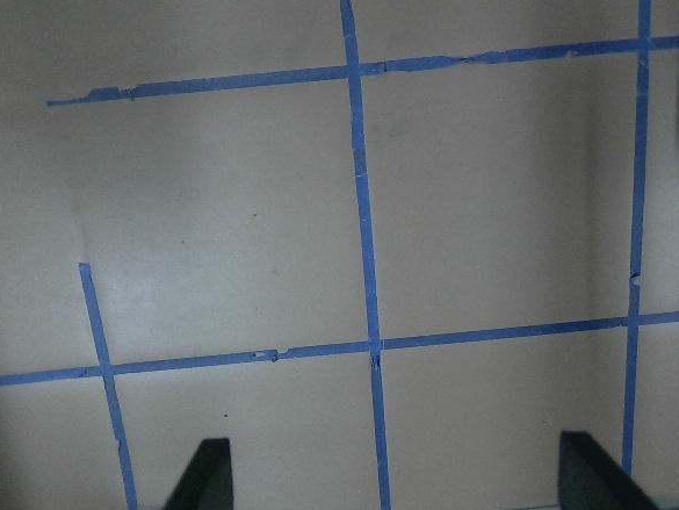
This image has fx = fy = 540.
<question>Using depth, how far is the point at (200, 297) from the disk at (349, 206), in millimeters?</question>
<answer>not in this picture</answer>
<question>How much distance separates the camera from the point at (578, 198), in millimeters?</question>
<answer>roughly 458 millimetres</answer>
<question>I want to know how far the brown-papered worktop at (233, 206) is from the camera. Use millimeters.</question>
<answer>roughly 461 millimetres</answer>
